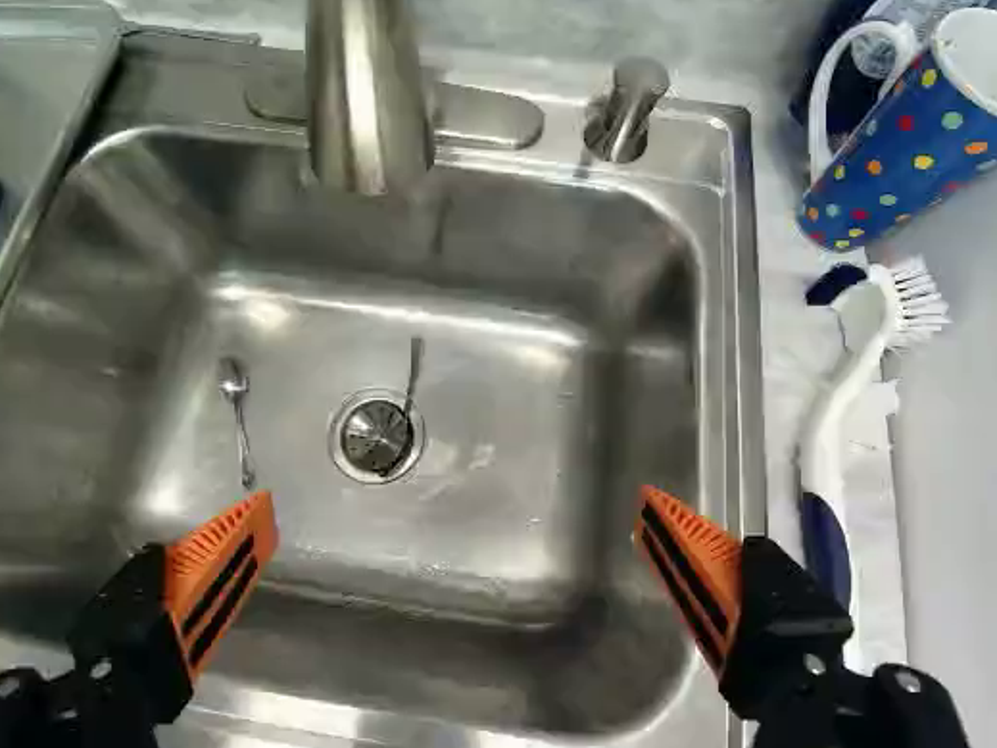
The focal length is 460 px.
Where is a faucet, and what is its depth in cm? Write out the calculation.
Position in the image: (371, 137)
Edge pixels: (308, 56), (418, 52)
Size in pixels = √((418 - 308)² + (56 - 52)²) = 110 px
Real size ≈ 4.2 cm
Depth = focal length · real size / size in pixels = 460 · 4.2 / 110 = 17.6 cm
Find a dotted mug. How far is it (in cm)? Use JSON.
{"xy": [961, 106], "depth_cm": 23.9}
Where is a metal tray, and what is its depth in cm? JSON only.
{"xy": [8, 77], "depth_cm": 41.5}
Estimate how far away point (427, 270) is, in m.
0.524
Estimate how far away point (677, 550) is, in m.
0.148
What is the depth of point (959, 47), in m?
0.241
